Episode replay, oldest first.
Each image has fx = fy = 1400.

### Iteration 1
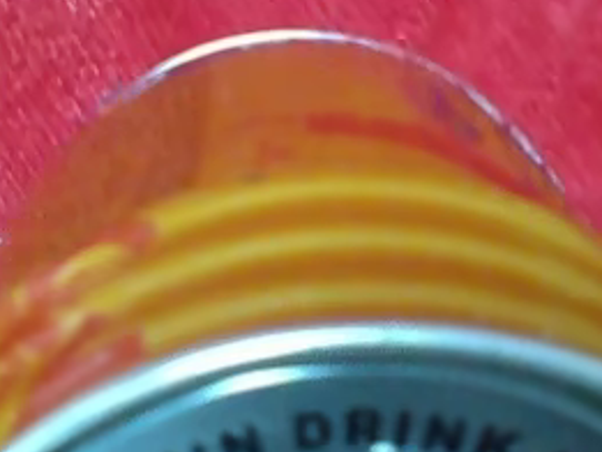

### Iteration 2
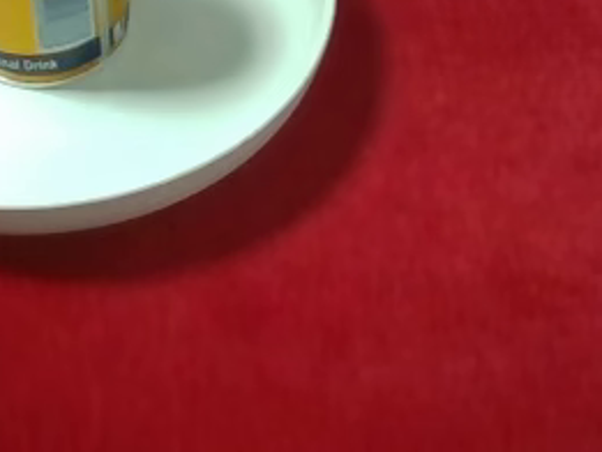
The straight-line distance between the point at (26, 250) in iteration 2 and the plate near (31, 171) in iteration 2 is 0.030 m.
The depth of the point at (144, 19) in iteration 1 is 0.272 m.
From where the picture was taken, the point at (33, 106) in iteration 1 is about 0.278 m away.
